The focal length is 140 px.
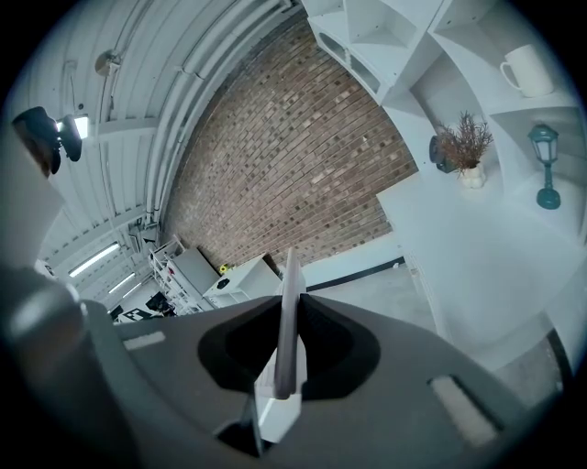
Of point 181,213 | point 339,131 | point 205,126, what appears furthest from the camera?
point 181,213

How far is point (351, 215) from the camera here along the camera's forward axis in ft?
3.882

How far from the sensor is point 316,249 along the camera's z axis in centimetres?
147.6

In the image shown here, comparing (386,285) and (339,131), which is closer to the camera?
(339,131)

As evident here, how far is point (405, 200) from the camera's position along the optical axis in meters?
0.594

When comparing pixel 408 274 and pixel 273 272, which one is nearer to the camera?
pixel 408 274

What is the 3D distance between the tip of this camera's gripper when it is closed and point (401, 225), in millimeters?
584

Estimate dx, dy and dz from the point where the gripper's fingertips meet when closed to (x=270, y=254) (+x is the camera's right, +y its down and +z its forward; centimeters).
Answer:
(-29.3, 23.8, 165.0)

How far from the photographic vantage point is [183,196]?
192.1 centimetres

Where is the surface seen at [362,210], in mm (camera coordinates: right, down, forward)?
(606, -188, 1126)

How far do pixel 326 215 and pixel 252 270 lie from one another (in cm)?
98.6

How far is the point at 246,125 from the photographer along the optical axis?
3.636 feet

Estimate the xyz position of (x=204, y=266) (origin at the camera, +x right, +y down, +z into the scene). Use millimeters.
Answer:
(-1691, 653, 2320)

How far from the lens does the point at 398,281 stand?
102.0 centimetres

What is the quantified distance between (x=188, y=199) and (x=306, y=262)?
2083 millimetres

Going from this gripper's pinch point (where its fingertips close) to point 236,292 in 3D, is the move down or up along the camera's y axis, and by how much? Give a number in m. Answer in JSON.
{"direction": "down", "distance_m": 0.604}

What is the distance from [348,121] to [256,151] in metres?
0.855

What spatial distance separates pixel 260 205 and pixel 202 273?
1.866 m

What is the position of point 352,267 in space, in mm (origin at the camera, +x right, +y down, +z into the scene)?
(628, 375, 1375)

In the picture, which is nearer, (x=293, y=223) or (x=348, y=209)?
(x=348, y=209)

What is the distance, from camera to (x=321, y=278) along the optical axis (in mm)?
1595

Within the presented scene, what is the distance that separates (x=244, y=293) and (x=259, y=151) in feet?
4.670

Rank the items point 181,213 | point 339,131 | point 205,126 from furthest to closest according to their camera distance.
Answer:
1. point 181,213
2. point 205,126
3. point 339,131

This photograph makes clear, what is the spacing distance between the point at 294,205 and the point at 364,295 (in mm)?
1103

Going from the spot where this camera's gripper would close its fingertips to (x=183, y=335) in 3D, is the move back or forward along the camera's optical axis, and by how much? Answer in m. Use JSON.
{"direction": "back", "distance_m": 0.059}

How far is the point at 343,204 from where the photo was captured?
45.94 inches

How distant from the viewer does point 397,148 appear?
0.810m
